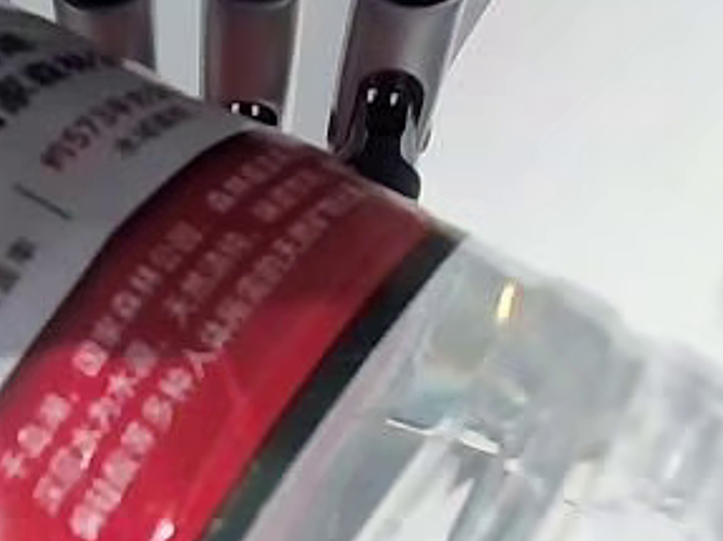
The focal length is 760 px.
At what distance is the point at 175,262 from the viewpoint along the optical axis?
63mm

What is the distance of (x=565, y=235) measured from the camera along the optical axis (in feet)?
1.552

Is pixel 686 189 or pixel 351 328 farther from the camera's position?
pixel 686 189

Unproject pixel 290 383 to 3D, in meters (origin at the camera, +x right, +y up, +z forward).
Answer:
(-0.006, -0.009, 0.061)

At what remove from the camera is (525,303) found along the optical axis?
0.236 ft

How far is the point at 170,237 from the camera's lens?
0.064 m

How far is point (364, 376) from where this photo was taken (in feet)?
0.207

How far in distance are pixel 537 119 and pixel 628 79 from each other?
0.084 m

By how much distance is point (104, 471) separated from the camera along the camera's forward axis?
5.7 centimetres

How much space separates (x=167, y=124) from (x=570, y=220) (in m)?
0.422

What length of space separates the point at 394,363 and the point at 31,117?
0.040m

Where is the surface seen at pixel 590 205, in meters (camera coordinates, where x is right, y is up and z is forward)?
(0.121, 0.035, 0.460)

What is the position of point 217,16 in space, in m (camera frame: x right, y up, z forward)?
(-0.026, 0.046, 0.138)

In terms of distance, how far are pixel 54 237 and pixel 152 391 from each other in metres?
0.017

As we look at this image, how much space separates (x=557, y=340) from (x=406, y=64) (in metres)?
0.069

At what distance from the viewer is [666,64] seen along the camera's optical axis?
1.407ft

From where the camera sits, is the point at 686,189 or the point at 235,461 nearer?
the point at 235,461

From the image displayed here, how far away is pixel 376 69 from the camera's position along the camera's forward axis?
0.417 ft

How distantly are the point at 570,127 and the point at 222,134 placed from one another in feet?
1.475

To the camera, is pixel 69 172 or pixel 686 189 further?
pixel 686 189

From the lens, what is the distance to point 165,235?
0.065m
